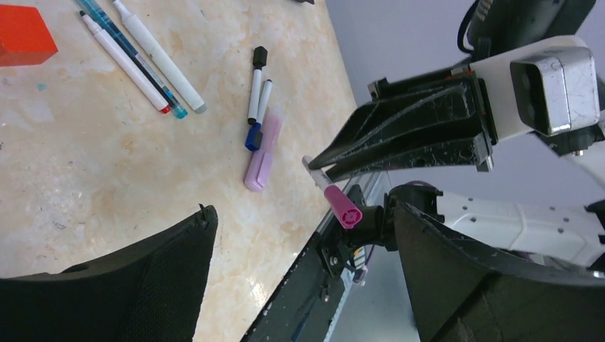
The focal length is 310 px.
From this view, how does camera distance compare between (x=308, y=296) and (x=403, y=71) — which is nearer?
(x=308, y=296)

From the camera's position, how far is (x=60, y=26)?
0.20 m

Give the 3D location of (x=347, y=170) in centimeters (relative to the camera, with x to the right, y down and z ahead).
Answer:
(3.1, 0.0, 23.9)

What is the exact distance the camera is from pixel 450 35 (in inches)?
24.01

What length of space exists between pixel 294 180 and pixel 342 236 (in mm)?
135

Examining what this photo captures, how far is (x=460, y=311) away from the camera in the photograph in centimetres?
8.5

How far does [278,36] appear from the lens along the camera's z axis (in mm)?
440

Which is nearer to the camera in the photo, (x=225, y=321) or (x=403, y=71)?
(x=225, y=321)

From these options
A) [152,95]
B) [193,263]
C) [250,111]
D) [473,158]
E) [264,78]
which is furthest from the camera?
[264,78]

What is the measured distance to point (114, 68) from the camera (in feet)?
0.75

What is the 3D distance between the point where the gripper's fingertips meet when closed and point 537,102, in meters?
0.14

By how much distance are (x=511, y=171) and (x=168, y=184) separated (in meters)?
0.70

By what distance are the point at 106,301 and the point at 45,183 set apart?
0.547ft

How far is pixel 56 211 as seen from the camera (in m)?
0.19

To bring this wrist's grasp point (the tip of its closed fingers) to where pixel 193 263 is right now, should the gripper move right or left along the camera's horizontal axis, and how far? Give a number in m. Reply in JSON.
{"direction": "left", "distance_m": 0.042}

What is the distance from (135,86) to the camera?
243mm

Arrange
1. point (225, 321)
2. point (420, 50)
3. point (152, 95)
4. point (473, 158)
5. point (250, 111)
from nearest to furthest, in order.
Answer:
point (473, 158) < point (152, 95) < point (225, 321) < point (250, 111) < point (420, 50)

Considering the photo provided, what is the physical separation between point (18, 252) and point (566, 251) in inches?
21.24

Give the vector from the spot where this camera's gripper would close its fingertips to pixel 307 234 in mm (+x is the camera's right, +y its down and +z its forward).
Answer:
(0, 69, 281)

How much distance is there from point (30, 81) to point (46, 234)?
0.304 feet

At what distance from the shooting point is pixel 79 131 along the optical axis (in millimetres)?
203

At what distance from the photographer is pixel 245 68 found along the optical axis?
0.37m

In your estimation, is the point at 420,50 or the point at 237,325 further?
the point at 420,50

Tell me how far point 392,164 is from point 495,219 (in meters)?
0.26

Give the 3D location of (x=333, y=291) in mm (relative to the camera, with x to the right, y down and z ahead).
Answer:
(38, 177, 454)

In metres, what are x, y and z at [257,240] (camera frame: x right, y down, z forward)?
(-0.055, 0.077, 0.339)

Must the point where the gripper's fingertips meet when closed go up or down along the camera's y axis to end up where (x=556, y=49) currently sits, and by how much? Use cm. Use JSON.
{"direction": "up", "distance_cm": 8.4}
